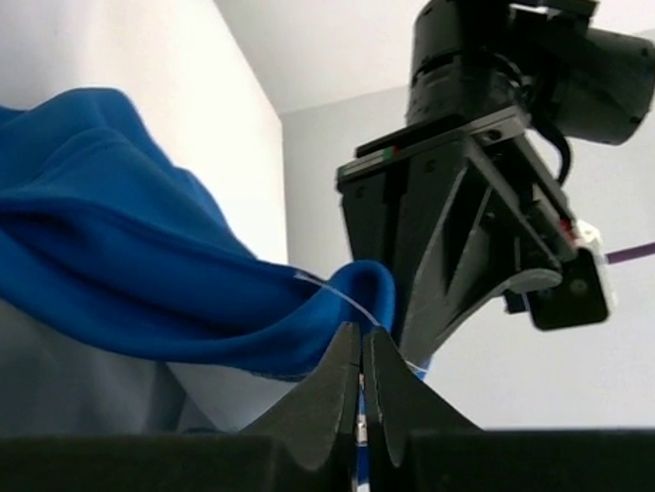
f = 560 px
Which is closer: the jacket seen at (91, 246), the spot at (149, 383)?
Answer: The jacket seen at (91, 246) is nearer.
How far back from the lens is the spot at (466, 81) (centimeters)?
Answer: That's 24.7 centimeters.
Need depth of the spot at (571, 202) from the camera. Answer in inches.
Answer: The spot at (571, 202) sits about 32.2 inches away.
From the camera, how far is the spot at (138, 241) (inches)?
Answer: It's about 6.6 inches away.
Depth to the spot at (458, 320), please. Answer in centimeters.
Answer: Somewhere near 19.4 centimeters.
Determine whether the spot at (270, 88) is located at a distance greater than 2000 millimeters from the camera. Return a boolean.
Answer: false
